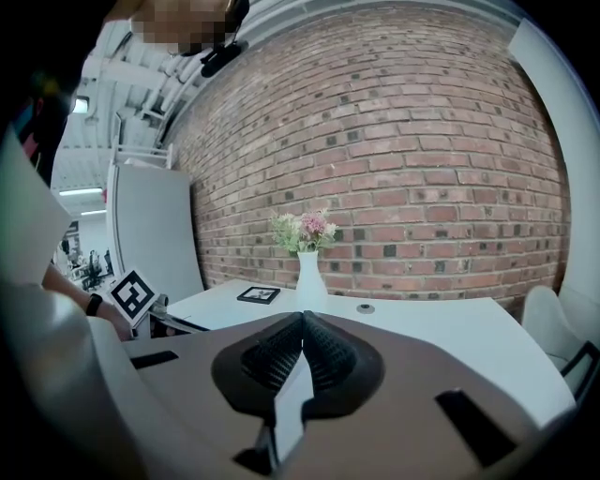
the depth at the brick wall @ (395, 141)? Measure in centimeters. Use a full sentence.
The brick wall @ (395, 141) has a depth from the camera of 37 cm.
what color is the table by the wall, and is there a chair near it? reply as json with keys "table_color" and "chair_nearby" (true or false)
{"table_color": "white", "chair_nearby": true}
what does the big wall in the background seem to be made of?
it looks like it's made of reddish bricks with mortar between them.
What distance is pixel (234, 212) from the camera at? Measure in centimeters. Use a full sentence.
From the viewpoint of this photo, pixel (234, 212) is 75 cm away.
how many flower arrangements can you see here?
there's just one flower arrangement.
